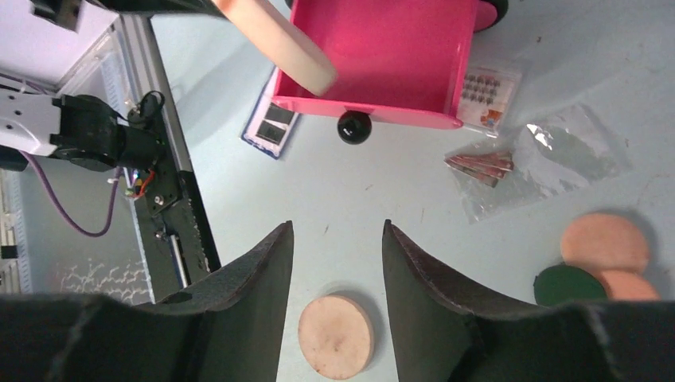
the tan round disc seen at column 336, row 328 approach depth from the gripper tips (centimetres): 3.6
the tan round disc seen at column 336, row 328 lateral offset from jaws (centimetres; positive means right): -0.3
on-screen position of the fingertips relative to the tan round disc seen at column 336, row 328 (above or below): above
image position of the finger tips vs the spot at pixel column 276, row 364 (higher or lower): higher
